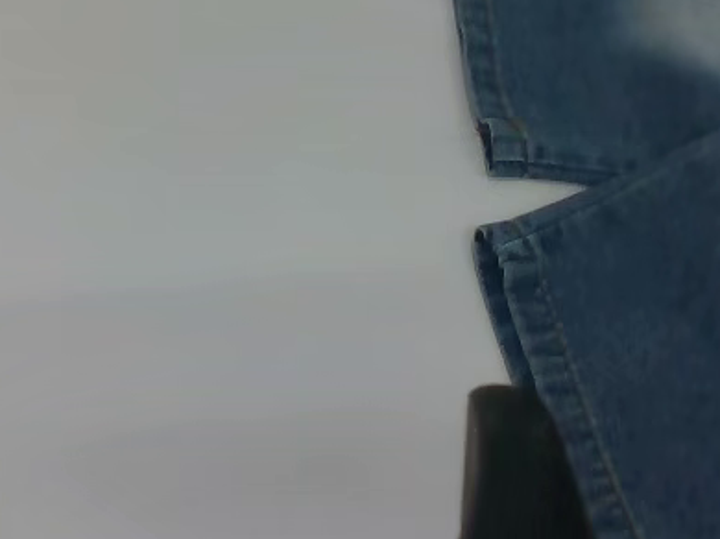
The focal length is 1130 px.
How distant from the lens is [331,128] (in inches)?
21.61

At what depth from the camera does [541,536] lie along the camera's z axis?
9.6cm

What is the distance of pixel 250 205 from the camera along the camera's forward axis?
0.520 m

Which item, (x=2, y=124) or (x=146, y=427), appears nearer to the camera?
(x=146, y=427)

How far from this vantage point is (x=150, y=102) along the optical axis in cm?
55.7

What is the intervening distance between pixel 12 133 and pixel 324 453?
227 mm

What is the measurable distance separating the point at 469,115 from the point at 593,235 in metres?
0.092

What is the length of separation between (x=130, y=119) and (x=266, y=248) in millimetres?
106

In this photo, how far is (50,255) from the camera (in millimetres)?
503

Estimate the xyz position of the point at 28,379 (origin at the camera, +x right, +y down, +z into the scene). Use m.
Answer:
(-0.137, 0.046, 0.467)

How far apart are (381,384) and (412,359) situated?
0.059 ft

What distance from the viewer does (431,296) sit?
0.493m

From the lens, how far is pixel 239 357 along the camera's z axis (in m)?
0.475

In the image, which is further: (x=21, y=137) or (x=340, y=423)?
(x=21, y=137)

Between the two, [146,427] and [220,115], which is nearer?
[146,427]

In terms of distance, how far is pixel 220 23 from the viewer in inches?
23.25

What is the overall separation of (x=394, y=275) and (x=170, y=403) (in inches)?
4.41

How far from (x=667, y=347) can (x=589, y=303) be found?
1.40 inches

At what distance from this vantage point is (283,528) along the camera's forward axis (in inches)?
17.08

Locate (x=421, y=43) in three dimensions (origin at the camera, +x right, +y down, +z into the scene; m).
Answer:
(0.032, -0.117, 0.583)

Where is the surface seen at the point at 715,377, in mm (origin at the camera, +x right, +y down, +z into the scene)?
(142, 43, 464)
